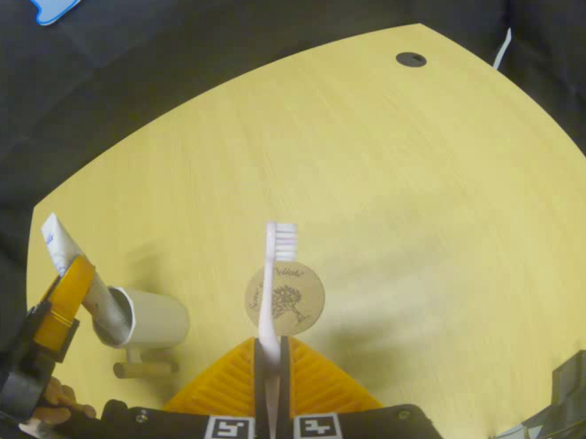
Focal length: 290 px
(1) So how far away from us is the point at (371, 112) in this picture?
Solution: Somewhere near 39.8 centimetres.
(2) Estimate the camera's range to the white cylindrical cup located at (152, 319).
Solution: 27.5 centimetres or so.
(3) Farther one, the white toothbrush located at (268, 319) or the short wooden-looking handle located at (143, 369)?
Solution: The short wooden-looking handle lies farther out.
